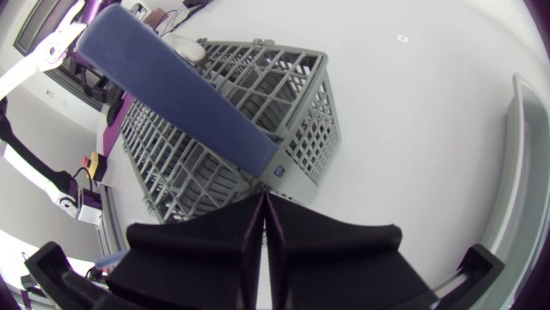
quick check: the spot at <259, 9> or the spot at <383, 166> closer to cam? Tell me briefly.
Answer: Going with the spot at <383, 166>.
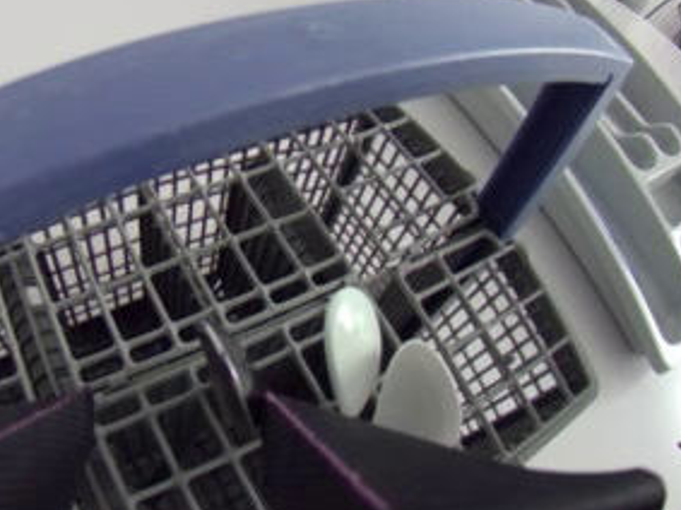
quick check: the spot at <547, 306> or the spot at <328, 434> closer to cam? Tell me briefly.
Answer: Going with the spot at <328, 434>.
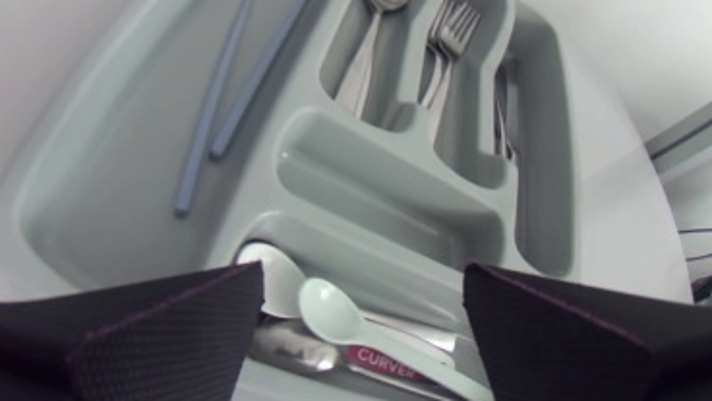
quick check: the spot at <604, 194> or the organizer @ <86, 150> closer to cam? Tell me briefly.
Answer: Going with the organizer @ <86, 150>.
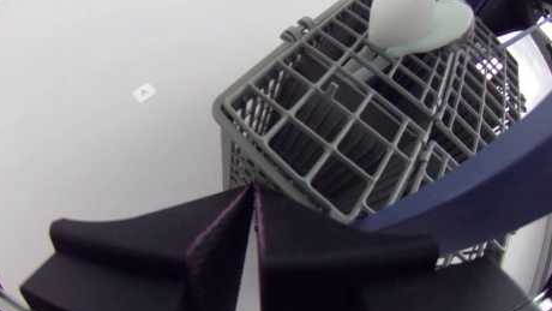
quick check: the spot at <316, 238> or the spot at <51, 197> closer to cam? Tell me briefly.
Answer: Going with the spot at <316, 238>.
